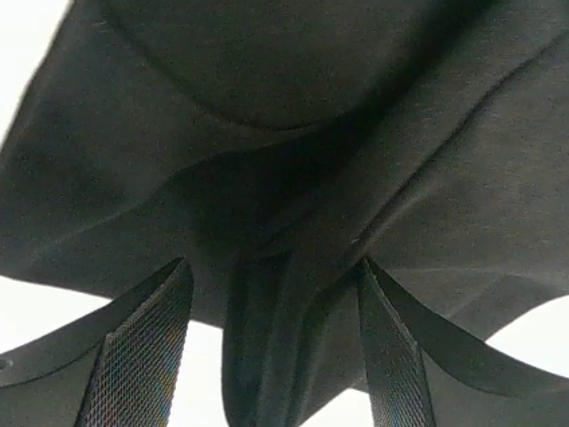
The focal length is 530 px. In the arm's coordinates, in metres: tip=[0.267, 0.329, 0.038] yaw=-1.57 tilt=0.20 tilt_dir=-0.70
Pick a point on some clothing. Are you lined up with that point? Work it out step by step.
Clothing: at (334, 46)
Spot straight below the gripper: (272, 272)
Error right in the picture ≈ 0.015 m
Error up in the picture ≈ 0.064 m
Picture right, in the arm's axes = (cos(yaw), sin(yaw)) = (cos(-1.57), sin(-1.57)) = (0.001, -1.000)
Picture up, in the arm's axes = (-sin(yaw), cos(yaw)) = (1.000, 0.001)
Move = error right · picture right + error up · picture up = 0.015 · (0.001, -1.000) + 0.064 · (1.000, 0.001) = (0.064, -0.015) m
Target = tip + move = (0.267, 0.329) + (0.064, -0.015) = (0.331, 0.314) m
Distance to move = √(0.064² + (-0.015)²) = 0.066 m
Lined up (within 0.02 m)? 0.066 ≥ 0.02, so no
